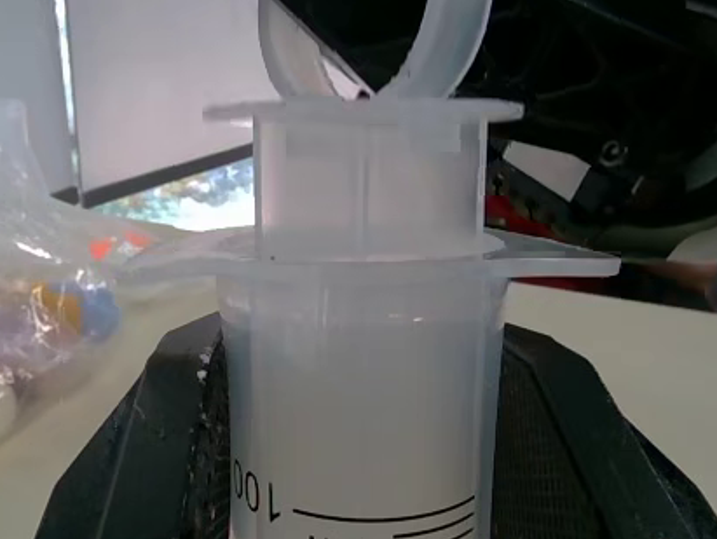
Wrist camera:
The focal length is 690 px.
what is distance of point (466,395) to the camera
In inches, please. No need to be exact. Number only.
3
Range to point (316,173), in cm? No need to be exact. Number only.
8
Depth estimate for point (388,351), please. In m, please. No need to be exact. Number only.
0.08
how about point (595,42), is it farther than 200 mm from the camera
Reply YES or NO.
NO.
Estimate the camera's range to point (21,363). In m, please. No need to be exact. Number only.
0.32
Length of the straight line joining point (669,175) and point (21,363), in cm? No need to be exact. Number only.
30
